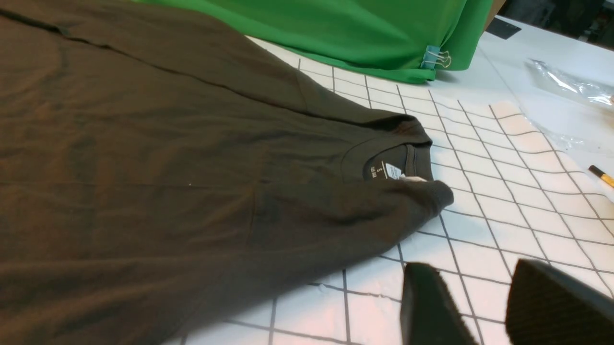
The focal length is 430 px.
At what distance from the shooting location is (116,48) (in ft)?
1.561

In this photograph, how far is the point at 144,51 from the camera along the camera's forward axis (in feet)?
1.592

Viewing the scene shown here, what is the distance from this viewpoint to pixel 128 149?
358 mm

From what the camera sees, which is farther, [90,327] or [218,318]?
[218,318]

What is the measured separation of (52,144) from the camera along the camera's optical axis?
337mm

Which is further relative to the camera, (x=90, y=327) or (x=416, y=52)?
(x=416, y=52)

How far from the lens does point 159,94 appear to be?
433 mm

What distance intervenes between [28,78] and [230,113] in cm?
17.8

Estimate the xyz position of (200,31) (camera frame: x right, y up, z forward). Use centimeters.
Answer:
(-14.4, 18.6, 54.6)

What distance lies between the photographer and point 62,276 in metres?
0.248

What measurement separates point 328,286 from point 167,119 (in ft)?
0.731

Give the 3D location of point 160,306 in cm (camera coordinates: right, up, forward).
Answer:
(-8.7, -7.1, 24.6)

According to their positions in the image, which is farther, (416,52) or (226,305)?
(416,52)

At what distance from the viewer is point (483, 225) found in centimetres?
40.6

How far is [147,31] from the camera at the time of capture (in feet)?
1.709

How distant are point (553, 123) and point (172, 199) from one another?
22.99 inches

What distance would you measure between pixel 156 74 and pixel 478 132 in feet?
1.318
